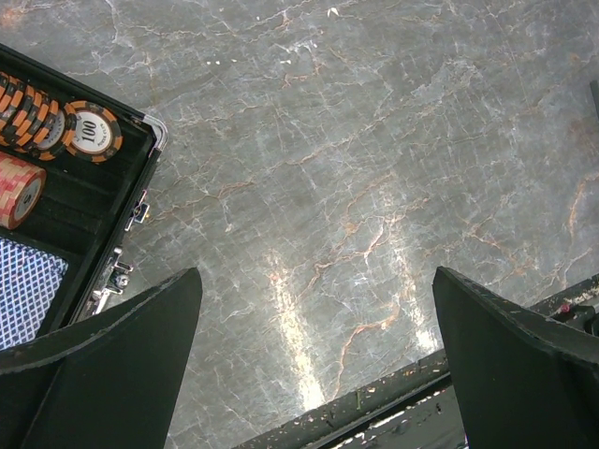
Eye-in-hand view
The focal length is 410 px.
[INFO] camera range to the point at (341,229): 350 mm
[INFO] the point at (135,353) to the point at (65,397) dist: 26 mm
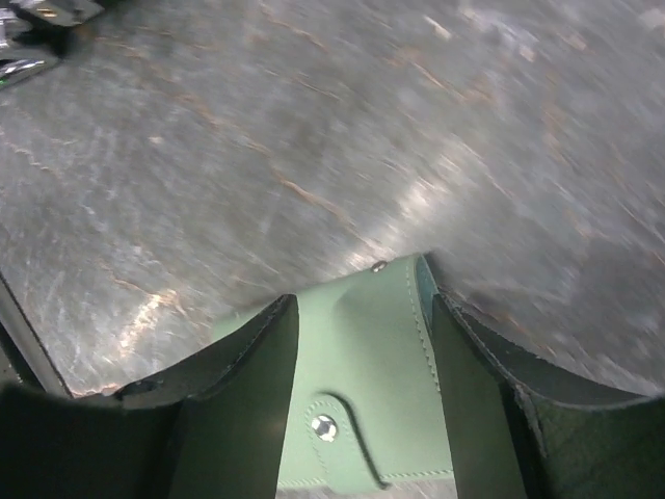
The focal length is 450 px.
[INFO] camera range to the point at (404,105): 168 mm
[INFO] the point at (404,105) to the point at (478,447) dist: 125 mm
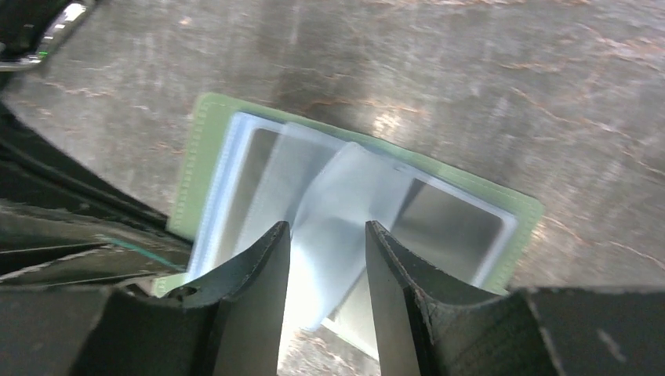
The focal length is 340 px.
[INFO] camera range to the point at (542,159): 137 mm
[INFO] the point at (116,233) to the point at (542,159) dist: 169 mm
